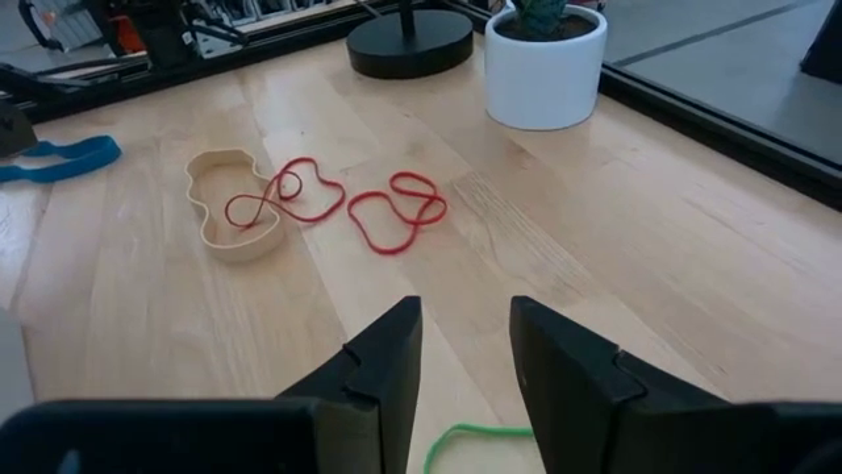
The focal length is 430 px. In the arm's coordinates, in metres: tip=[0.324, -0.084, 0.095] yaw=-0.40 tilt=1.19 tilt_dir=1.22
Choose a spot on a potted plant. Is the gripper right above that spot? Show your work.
Potted plant: at (545, 37)
Going straight down, the gripper lands at: (480, 468)
Offset right in the picture ≈ 0.086 m
Offset up in the picture ≈ 0.296 m
Picture right, in the arm's axes = (cos(yaw), sin(yaw)) = (cos(-0.40), sin(-0.40)) = (0.921, -0.389)
Picture up, in the arm's axes = (-sin(yaw), cos(yaw)) = (0.389, 0.921)
Move = offset right × picture right + offset up × picture up = 0.086 × (0.921, -0.389) + 0.296 × (0.389, 0.921) = (0.194, 0.239) m
New position = tip + move = (0.324, -0.084) + (0.194, 0.239) = (0.518, 0.155) m
Length of the move = √(0.194² + 0.239²) = 0.308 m
Lined up (within 0.02 m)? 0.308 ≥ 0.02, so no
